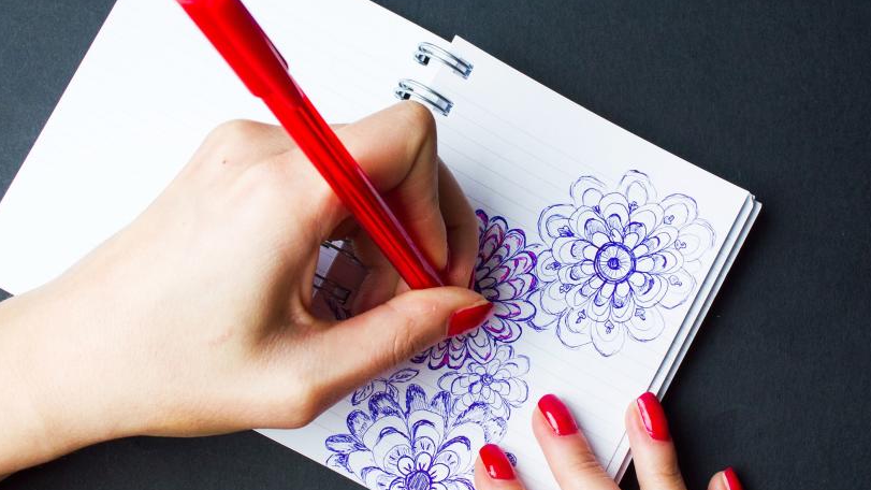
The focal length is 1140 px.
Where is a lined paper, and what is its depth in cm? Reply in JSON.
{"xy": [350, 80], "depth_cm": 41.1}
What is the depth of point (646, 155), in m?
0.411
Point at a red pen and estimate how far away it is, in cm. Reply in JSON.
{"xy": [293, 111], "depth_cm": 28.4}
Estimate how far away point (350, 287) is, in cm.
40.0
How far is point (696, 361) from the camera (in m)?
0.419
